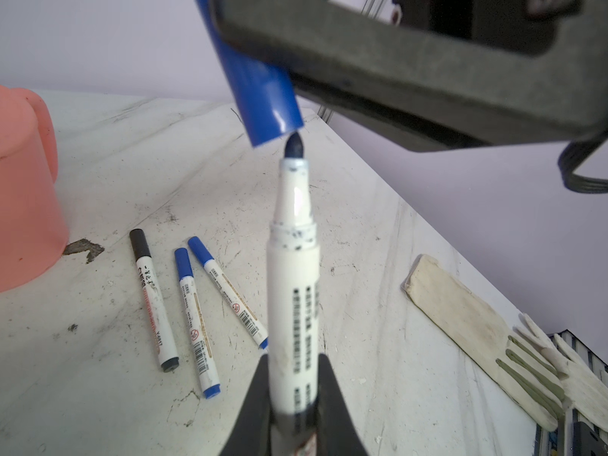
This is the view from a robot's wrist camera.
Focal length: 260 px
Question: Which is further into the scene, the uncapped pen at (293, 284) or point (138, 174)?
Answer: Point (138, 174), it's more distant.

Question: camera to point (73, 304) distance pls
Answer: Point (73, 304) sits about 21.0 centimetres away.

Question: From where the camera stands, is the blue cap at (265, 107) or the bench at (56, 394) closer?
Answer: The blue cap is closest.

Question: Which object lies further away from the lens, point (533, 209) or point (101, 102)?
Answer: Point (533, 209) is the more distant one.

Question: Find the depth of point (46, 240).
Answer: It's roughly 20.4 centimetres from the lens.

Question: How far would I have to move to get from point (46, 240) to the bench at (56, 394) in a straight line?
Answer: Close to 11.1 centimetres.

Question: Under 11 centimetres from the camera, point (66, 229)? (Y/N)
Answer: N

